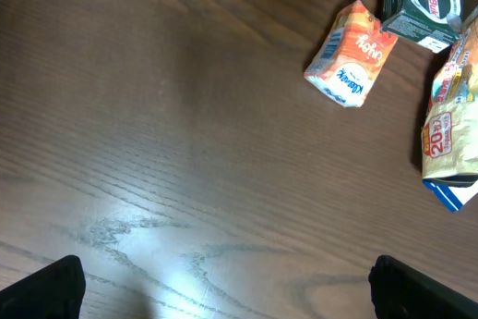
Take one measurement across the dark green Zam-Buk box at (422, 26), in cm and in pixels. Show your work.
Physical size ~ 6.1 cm
Opposite edges: (382, 26), (460, 26)
Apparent size = 460 - 382 = 78 px
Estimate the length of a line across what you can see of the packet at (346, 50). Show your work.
Physical size ~ 5.2 cm
Opposite edges: (326, 39), (379, 69)
Apparent size = sqrt((379 - 326)**2 + (69 - 39)**2) = 61 px
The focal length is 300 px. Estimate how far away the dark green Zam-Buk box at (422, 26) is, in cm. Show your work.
Depth = focal length * physical size / apparent size = 300 * 6.1 / 78 = 23.5 cm
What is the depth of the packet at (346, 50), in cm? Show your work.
Depth = focal length * physical size / apparent size = 300 * 5.2 / 61 = 25.6 cm
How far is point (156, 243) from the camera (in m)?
0.286
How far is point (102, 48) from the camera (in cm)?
25.3
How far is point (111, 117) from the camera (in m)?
0.263
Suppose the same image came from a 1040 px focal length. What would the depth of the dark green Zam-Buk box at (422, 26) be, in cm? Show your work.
Depth = focal length * physical size / apparent size = 1040 * 6.1 / 78 = 81.3 cm
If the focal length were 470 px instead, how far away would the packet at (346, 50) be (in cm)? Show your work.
Depth = focal length * physical size / apparent size = 470 * 5.2 / 61 = 40.1 cm
